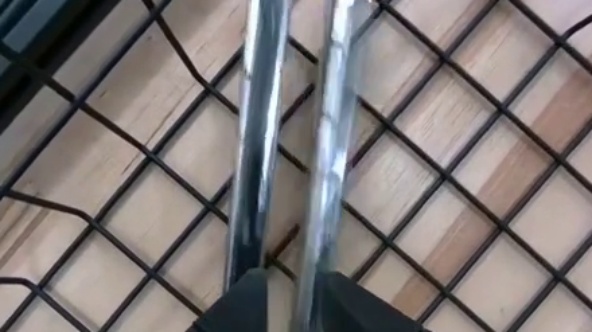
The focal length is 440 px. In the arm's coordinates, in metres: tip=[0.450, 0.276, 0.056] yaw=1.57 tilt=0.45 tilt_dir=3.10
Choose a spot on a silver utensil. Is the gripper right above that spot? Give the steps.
Silver utensil: pixel (319, 178)
Going straight down, the gripper lands at: (283, 290)
Error right in the image: about 0.009 m
Error up in the image: about 0.033 m
Image right, in the arm's axes = (cos(yaw), sin(yaw)) = (cos(1.57), sin(1.57)) = (0.001, 1.000)
Image up, in the arm's axes = (-sin(yaw), cos(yaw)) = (-1.000, 0.001)
Move = error right * image right + error up * image up = 0.009 * (0.001, 1.000) + 0.033 * (-1.000, 0.001) = (-0.033, 0.009) m
Goal = tip + move = (0.450, 0.276) + (-0.033, 0.009) = (0.417, 0.285) m
Distance to move = sqrt((-0.033)^2 + 0.009^2) = 0.034 m
Lined up (within 0.02 m)? 0.034 >= 0.02, so no
